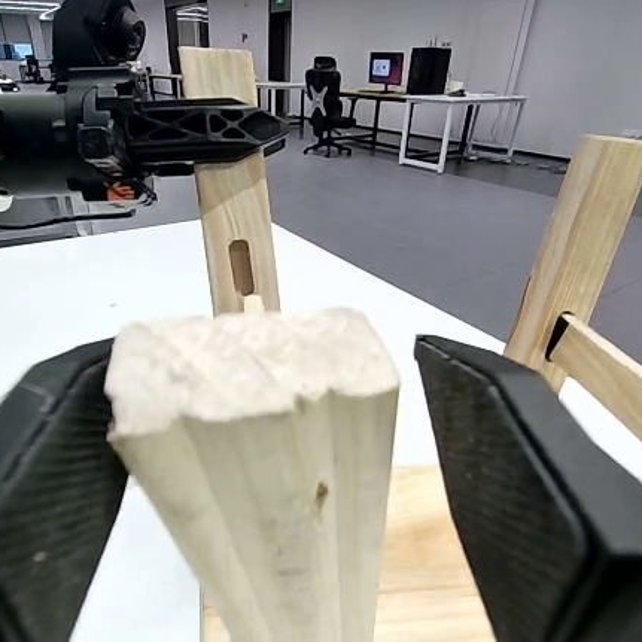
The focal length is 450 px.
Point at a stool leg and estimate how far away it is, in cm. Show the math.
Pixel: (285, 510)
Edge pixels: (122, 460), (389, 483)
Size in the image = √((389 - 122)² + (483 - 460)²) = 268 px
Actual size ≈ 5.1 cm
Depth = focal length · actual size / size in the image = 450 · 5.1 / 268 = 8.6 cm
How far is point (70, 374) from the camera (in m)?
0.07
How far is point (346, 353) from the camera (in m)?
0.08
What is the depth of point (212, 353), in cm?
8.0
